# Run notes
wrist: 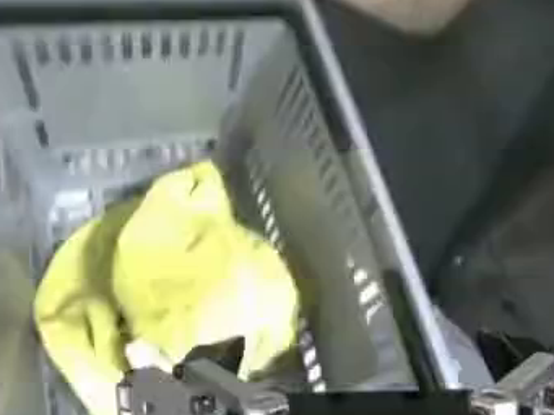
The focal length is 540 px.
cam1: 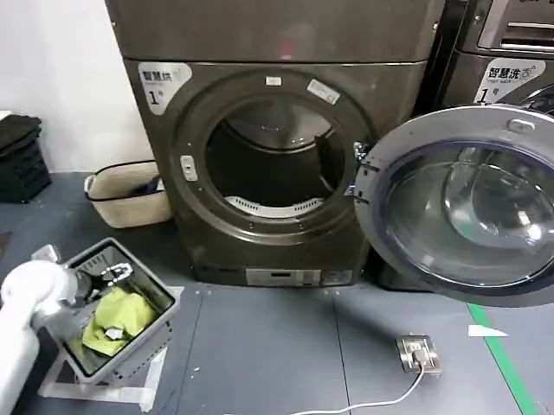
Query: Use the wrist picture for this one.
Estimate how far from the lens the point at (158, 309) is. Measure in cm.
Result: 37.3 cm
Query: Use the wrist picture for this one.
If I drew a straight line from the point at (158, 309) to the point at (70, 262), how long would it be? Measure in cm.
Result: 8.8 cm
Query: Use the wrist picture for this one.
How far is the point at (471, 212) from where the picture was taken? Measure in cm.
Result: 58.3 cm
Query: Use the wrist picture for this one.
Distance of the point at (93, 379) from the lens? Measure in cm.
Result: 37.3 cm
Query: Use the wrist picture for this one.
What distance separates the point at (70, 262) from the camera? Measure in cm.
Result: 41.5 cm
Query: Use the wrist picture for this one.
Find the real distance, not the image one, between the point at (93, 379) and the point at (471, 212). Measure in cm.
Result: 41.6 cm
